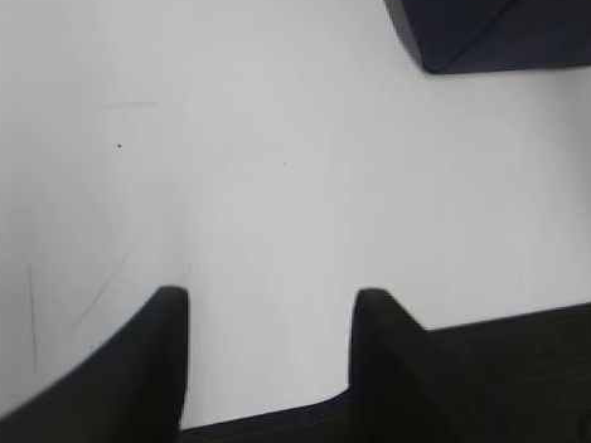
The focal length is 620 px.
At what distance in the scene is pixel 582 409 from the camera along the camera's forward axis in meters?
1.149

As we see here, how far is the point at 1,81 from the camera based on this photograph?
355 millimetres

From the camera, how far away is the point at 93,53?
0.371m

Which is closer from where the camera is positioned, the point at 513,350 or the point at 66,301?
the point at 66,301

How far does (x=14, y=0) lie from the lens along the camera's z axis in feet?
1.231

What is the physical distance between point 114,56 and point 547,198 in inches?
10.91

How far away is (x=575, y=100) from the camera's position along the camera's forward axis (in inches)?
16.19

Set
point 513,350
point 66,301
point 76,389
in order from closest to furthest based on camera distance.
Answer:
point 76,389 → point 66,301 → point 513,350

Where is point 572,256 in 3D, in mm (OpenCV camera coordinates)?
(160, 19, 372)

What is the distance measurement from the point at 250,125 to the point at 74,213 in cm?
11.4

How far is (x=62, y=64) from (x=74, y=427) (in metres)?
0.339

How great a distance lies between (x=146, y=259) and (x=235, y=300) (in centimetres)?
5.2

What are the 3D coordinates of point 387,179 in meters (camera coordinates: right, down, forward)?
(0.055, -0.025, 0.372)

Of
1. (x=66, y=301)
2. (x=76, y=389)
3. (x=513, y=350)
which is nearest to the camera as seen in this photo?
(x=76, y=389)

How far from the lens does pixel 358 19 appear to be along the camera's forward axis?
0.409 m

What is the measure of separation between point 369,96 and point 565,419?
95.8 cm

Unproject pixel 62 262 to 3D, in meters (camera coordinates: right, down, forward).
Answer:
(-0.123, 0.022, 0.325)

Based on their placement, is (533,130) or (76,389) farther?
(533,130)

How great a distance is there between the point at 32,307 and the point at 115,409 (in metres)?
0.267

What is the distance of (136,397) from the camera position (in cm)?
7.8

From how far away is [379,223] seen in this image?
0.361m

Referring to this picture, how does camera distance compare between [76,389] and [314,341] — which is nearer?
[76,389]

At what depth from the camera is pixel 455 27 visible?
372 mm
